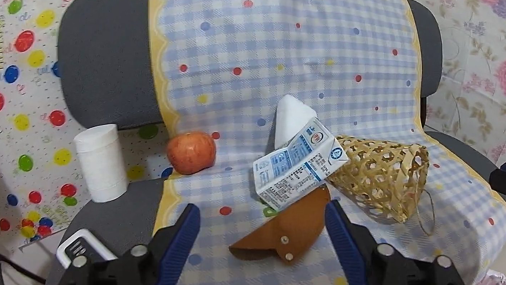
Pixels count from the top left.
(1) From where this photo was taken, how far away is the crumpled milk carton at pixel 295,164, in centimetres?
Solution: The camera is separated from the crumpled milk carton at pixel 295,164 by 24.0 centimetres.
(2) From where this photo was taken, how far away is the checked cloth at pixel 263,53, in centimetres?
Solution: The camera is separated from the checked cloth at pixel 263,53 by 32.7 centimetres.
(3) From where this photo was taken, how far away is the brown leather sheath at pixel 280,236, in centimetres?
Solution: The camera is separated from the brown leather sheath at pixel 280,236 by 21.2 centimetres.
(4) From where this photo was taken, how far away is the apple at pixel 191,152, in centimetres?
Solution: The camera is separated from the apple at pixel 191,152 by 32.7 centimetres.
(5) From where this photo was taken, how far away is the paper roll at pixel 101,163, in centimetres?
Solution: The camera is separated from the paper roll at pixel 101,163 by 25.6 centimetres.
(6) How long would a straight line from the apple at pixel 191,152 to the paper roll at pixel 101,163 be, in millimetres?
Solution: The apple at pixel 191,152 and the paper roll at pixel 101,163 sit about 141 millimetres from each other.
